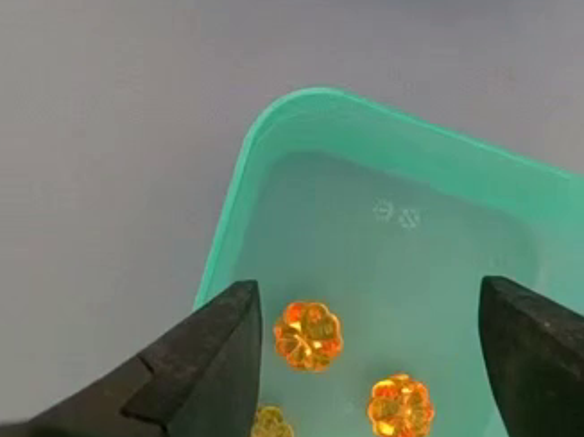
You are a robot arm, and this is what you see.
The teal container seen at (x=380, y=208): still ahead of the fingertips after they advance 20 cm in the direction they face? Nope
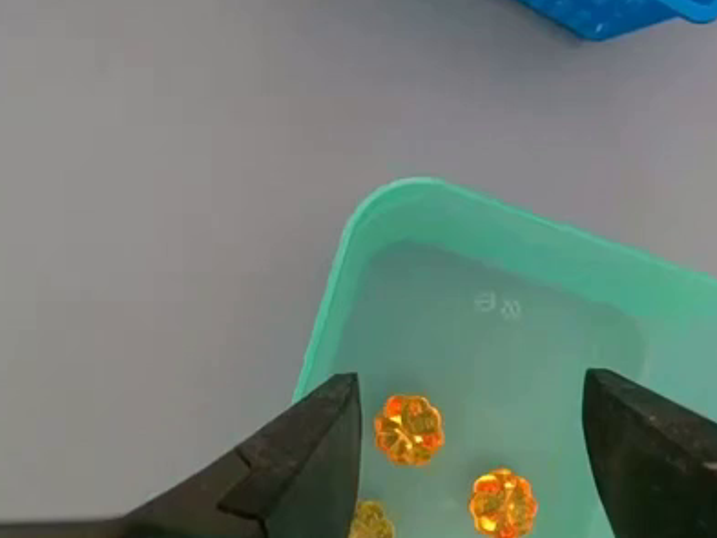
The teal container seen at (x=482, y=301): still ahead of the fingertips after they advance 20 cm in the direction they face? Nope
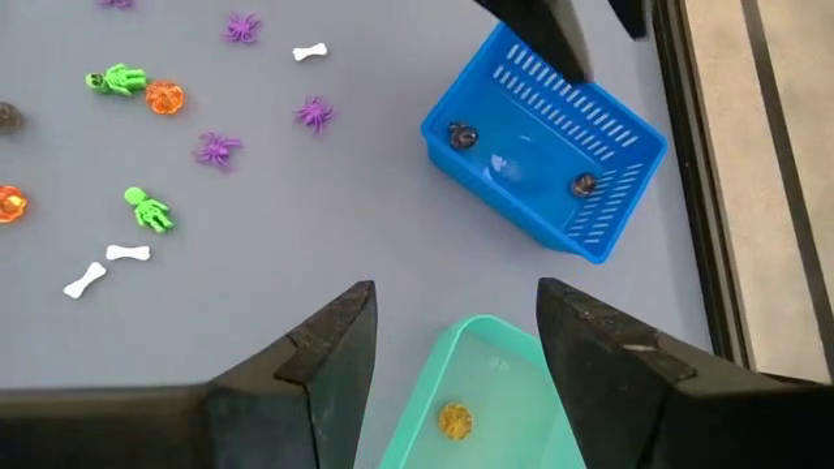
The blue basket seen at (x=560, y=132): still ahead of the fingertips after they advance 10 cm in the direction they face? Yep
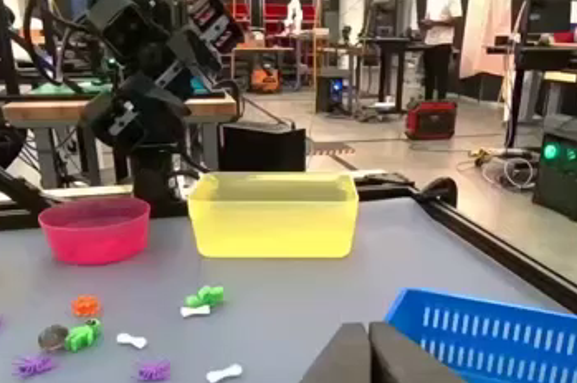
The ribbed blue plastic bin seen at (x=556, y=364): still ahead of the fingertips after they advance 10 cm in the direction they face? Yep
